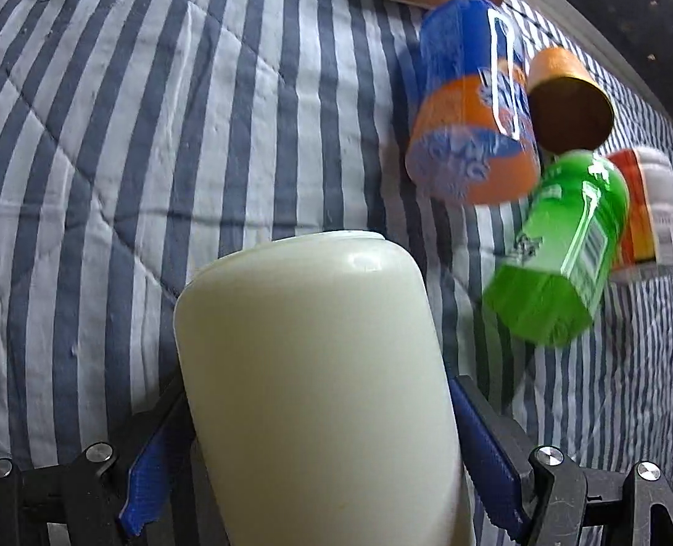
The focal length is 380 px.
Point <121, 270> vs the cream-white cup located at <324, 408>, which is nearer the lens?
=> Should be the cream-white cup located at <324, 408>.
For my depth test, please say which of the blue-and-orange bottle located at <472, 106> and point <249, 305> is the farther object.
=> The blue-and-orange bottle located at <472, 106> is farther.
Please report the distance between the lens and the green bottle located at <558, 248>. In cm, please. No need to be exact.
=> Roughly 16 centimeters.
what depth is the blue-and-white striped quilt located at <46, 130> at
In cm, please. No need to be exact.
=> The depth is 12 centimeters.
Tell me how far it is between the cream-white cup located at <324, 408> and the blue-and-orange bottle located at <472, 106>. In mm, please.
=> The distance is about 138 millimeters.
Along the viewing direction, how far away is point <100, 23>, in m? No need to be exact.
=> I'd estimate 0.14 meters.
